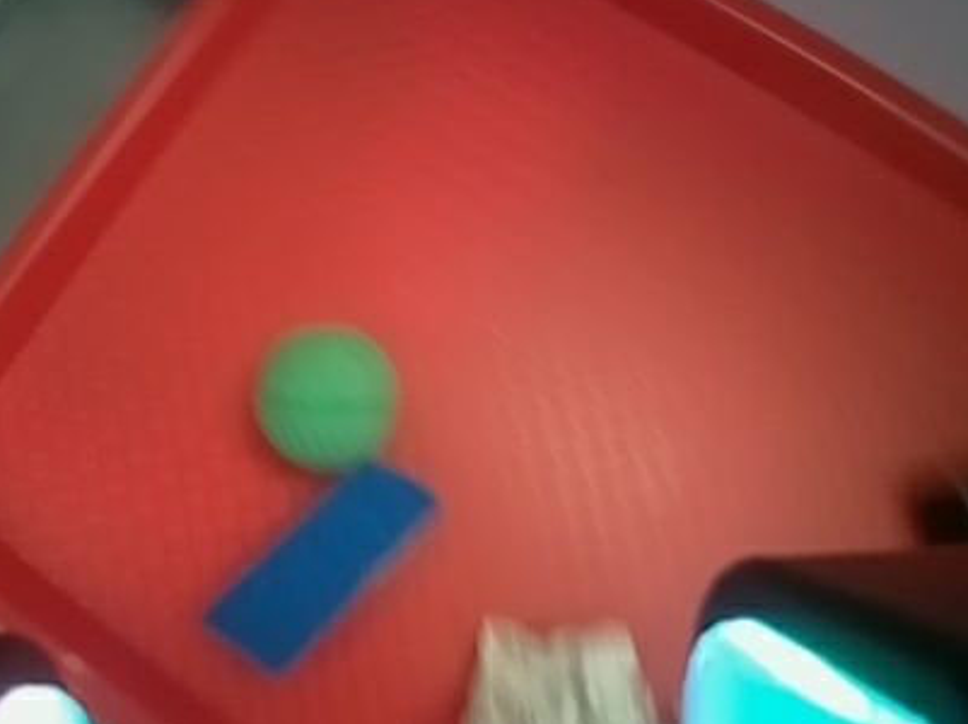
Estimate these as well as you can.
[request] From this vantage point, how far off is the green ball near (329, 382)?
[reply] 21.2 centimetres
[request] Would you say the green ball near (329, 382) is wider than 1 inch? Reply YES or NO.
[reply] YES
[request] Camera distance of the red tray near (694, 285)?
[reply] 25.2 centimetres
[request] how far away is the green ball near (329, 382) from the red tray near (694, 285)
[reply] 12.3 centimetres
